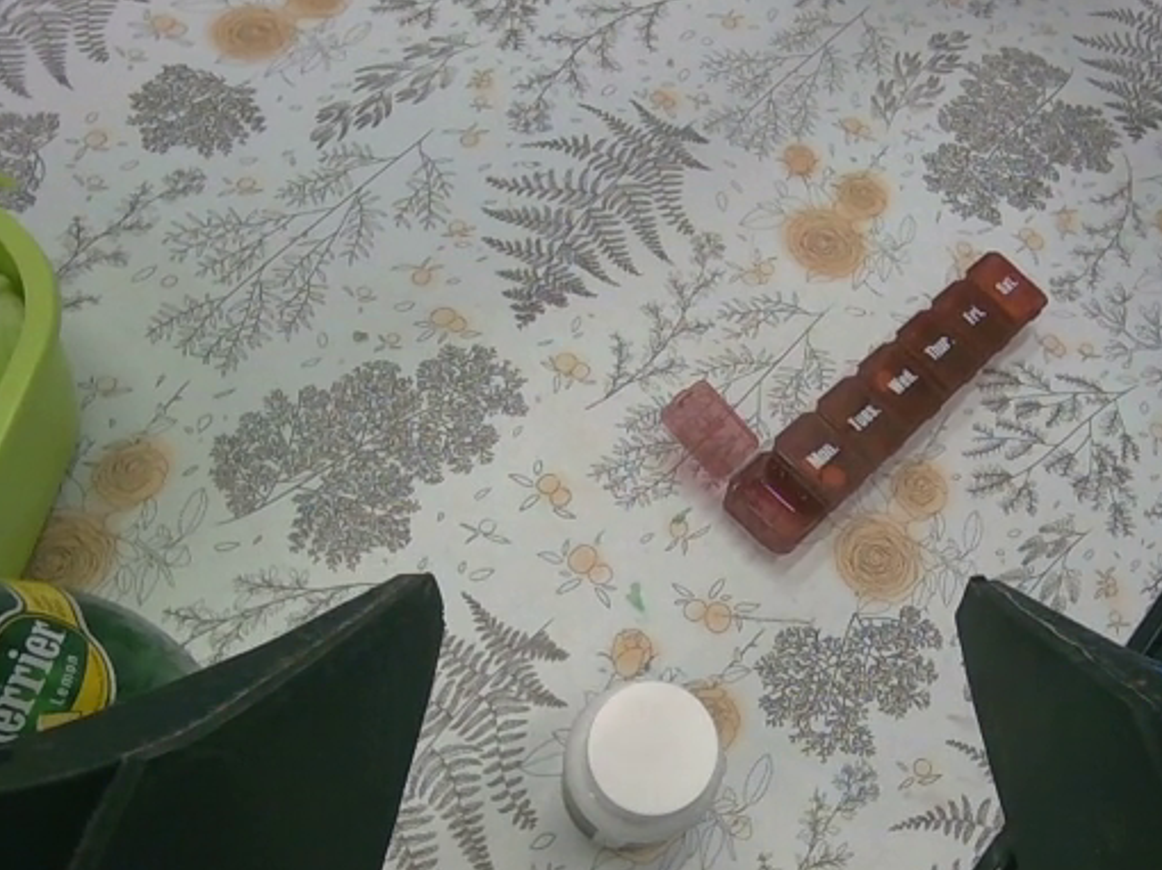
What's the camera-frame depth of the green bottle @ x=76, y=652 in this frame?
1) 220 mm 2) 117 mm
1
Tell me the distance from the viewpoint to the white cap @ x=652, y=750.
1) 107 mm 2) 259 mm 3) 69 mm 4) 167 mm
2
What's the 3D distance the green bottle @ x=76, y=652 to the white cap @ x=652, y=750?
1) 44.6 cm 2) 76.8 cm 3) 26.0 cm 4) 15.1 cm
4
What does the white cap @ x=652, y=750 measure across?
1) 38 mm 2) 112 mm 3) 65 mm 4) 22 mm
1
